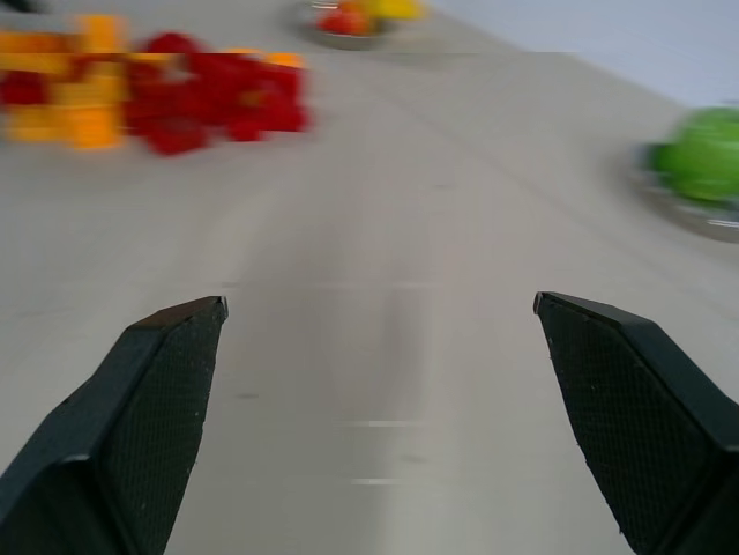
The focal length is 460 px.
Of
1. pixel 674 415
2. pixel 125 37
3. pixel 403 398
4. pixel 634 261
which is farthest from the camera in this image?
pixel 125 37

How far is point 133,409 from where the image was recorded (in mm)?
62

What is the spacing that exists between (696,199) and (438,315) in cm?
27.9

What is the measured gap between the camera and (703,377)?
64 mm

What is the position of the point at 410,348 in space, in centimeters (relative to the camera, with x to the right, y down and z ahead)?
(2.4, 3.8, 23.3)

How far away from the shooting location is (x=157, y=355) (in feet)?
0.227

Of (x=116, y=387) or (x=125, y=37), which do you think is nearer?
(x=116, y=387)

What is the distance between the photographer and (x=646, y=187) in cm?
39.6

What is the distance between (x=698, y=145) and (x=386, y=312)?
12.53 inches

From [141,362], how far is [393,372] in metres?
0.165

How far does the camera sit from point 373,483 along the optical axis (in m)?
0.179

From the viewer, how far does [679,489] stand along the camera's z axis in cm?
6.1

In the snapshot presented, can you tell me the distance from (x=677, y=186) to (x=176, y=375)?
437 millimetres

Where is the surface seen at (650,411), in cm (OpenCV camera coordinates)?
(4.2, 2.0, 6.5)

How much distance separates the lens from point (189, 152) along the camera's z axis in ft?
1.120

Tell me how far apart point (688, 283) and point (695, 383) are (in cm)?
29.6

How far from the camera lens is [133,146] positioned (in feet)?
1.099

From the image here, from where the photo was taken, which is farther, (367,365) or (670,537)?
(367,365)

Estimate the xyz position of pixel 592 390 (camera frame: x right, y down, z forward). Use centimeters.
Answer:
(4.1, 2.1, 8.0)

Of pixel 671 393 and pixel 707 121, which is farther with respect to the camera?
pixel 707 121

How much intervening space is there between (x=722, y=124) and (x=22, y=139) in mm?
526

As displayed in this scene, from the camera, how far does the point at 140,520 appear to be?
0.063 meters

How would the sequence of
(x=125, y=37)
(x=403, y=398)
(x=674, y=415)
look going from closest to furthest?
1. (x=674, y=415)
2. (x=403, y=398)
3. (x=125, y=37)
